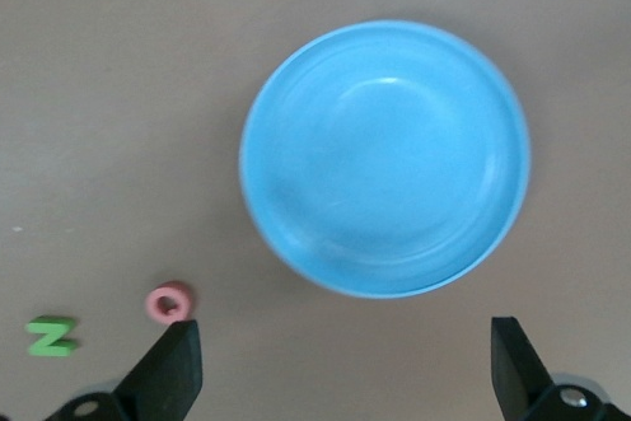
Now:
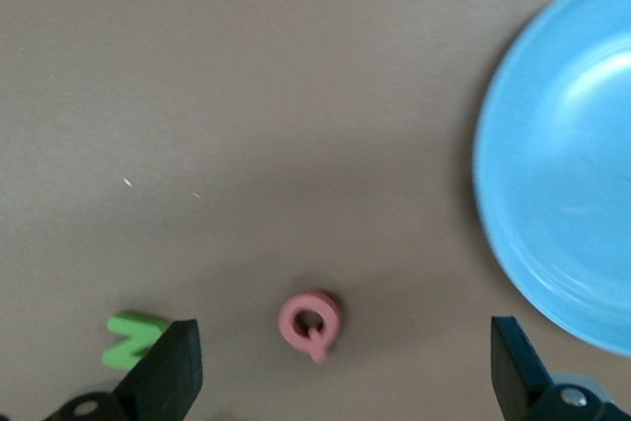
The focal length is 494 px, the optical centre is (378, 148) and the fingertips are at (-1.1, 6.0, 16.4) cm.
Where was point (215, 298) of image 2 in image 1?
[100, 297]
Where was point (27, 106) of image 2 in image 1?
out of view
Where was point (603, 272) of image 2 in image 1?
[365, 244]
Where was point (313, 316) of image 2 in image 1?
[170, 301]
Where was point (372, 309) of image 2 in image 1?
[212, 289]
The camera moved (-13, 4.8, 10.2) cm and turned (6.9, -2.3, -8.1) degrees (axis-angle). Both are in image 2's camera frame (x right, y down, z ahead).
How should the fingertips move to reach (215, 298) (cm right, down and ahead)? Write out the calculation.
Same point in image 1: (100, 297)
Lens distortion: small
Corrected for the turn = (100, 297) rotated by (-6.9, 2.3, 8.1) degrees = (93, 319)
Disparity in x = 93 - 215 = -122 px
Pixels from centre = 93 - 378 = -285 px
Depth = (focal length · move right - pixels from centre · move ahead) / disparity = (494 · (-13) - (-285) · 10.2) / (-122) = (-6422 - (-2907)) / (-122) = -3515 / (-122) = 28.8 cm
Right of the camera = (x - centre x) · depth / focal length = (215 - 378) · 28.8 / 494 = -9.5 cm
Down from the camera = (y - centre y) · depth / focal length = (298 - 148) · 28.8 / 494 = 8.7 cm
From the fingertips = (right, down, depth) - fingertips = (-9.5, 8.7, 28.8) - (-1.1, 6.0, 16.4) = (-8.4, 2.7, 12.4) cm
Would closing now pinch that exact spot? no
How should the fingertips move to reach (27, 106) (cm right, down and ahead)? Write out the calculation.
Same point in image 1: out of view, so can't triangulate
Estimated depth ≈ 27.4 cm
Right of the camera ≈ -19.7 cm
Down from the camera ≈ -2.4 cm
From the fingertips = (right, down, depth) - fingertips = (-19.7, -2.4, 27.4) - (-1.1, 6.0, 16.4) = (-18.6, -8.4, 11.0) cm
Would closing now pinch that exact spot? no
